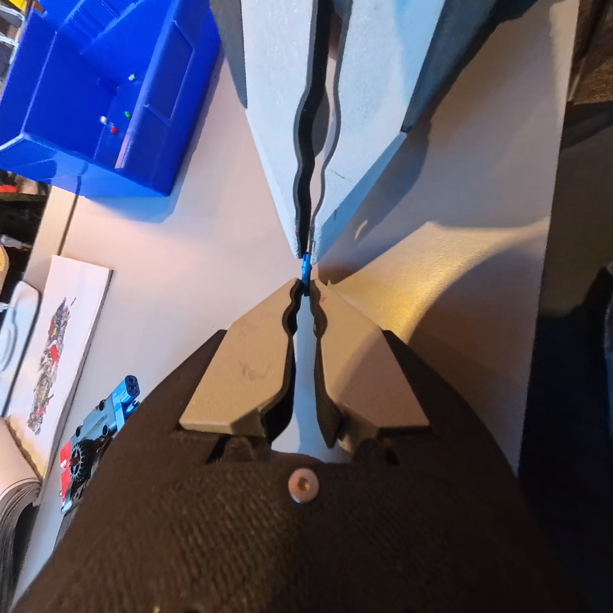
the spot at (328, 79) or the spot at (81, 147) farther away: The spot at (81, 147).
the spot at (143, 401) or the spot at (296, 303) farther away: The spot at (296, 303).
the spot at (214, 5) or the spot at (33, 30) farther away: The spot at (33, 30).
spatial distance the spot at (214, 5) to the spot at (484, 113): 0.122 m.
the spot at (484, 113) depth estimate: 0.123 m.
